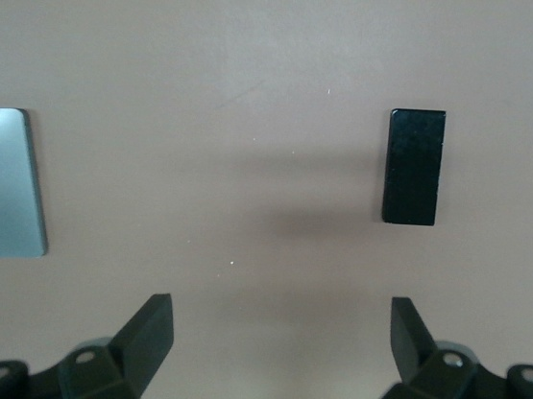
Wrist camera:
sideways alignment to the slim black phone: right 0.156 m
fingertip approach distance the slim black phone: 0.341 m
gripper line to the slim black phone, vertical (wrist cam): up 0.026 m
